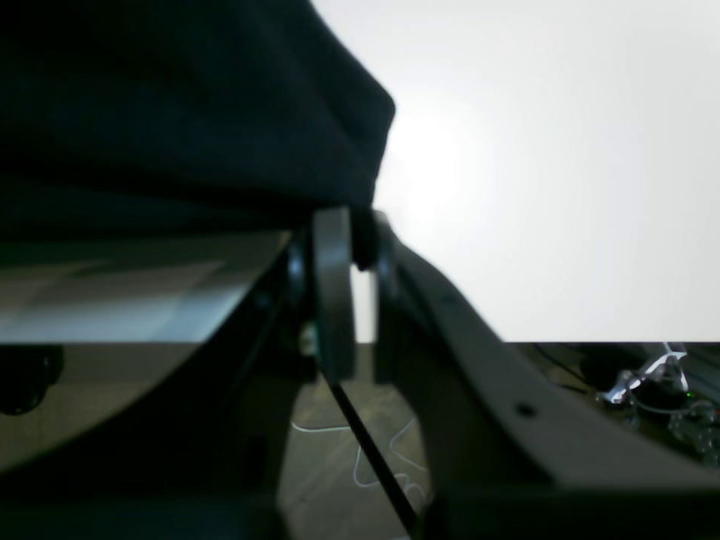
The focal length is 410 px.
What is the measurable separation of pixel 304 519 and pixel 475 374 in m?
1.087

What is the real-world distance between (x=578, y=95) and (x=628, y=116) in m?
0.028

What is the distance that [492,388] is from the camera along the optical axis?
0.198 feet

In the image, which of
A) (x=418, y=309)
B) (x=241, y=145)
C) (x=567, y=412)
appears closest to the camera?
(x=567, y=412)

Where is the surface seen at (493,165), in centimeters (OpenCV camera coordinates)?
(5.0, -3.9, 15.5)

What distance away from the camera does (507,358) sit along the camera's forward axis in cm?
6.8

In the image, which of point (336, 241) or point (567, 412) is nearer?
point (567, 412)

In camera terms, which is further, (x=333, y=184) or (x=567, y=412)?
(x=333, y=184)

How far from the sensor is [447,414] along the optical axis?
0.070m

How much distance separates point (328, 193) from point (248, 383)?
0.085 m

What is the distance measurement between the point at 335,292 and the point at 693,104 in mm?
192

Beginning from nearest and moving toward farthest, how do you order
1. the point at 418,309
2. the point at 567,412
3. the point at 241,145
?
1. the point at 567,412
2. the point at 418,309
3. the point at 241,145

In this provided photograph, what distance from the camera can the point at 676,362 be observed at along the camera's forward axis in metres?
0.389

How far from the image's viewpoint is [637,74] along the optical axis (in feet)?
0.552

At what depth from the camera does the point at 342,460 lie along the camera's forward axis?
0.968m

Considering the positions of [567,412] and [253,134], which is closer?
[567,412]

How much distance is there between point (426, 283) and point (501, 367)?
26 mm

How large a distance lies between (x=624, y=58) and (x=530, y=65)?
44mm

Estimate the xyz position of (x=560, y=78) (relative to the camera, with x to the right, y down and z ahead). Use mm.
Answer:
(77, -74, 158)

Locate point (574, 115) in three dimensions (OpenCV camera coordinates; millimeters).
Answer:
(85, -61, 163)

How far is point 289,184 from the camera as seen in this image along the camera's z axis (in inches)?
5.26

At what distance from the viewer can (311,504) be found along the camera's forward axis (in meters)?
0.967

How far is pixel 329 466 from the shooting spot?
0.958 metres
